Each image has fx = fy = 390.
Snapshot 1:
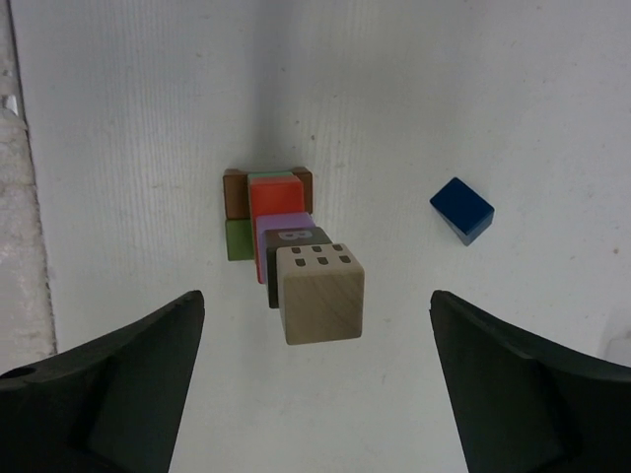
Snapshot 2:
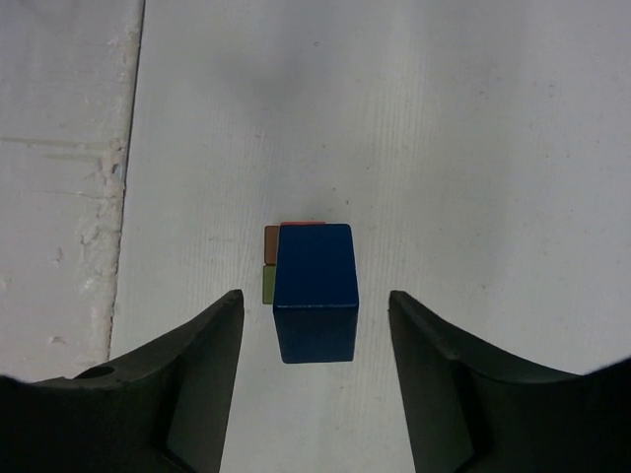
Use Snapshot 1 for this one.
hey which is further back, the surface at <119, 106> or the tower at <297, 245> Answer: the surface at <119, 106>
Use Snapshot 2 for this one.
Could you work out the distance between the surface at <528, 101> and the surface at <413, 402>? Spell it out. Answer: thirty-two centimetres
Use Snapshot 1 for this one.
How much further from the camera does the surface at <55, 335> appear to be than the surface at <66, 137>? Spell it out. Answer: four centimetres
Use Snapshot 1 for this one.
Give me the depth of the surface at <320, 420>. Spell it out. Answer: thirty-seven centimetres
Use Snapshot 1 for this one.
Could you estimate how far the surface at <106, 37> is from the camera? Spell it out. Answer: twenty-four centimetres
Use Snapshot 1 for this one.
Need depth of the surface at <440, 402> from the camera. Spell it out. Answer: twelve centimetres
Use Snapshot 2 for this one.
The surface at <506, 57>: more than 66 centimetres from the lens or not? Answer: no
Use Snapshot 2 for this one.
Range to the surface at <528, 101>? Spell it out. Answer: thirty-two centimetres
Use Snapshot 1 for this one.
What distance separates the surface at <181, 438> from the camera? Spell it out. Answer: eleven centimetres
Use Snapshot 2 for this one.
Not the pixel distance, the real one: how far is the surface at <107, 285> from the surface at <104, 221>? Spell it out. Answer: five centimetres
